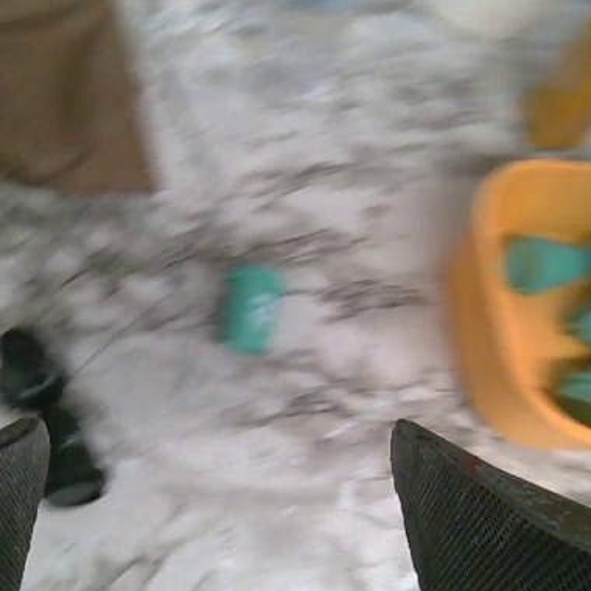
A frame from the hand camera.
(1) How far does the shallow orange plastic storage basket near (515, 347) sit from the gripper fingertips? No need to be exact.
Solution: Around 0.20 metres to the shallow orange plastic storage basket near (515, 347).
